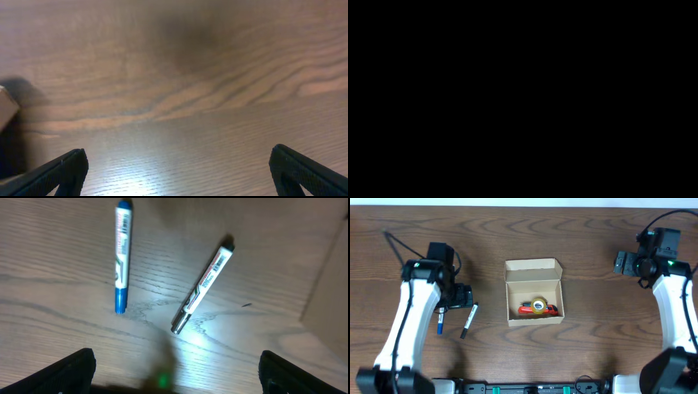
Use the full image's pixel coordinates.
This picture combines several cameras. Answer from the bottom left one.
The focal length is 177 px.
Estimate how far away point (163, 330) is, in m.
0.264
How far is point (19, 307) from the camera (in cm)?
26.5
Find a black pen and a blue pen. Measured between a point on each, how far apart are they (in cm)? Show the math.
Black pen: pixel (202, 284), depth ~ 21.8 cm
Blue pen: pixel (122, 258), depth ~ 21.0 cm
Gap in the image plane ~ 10.1 cm
Depth gap = 21.8 - 21.0 = 0.8 cm
Distance = sqrt(gap in the image plane**2 + depth gap**2) = sqrt(10.1**2 + 0.8**2) = 10.1 cm
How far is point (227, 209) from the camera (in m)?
0.195
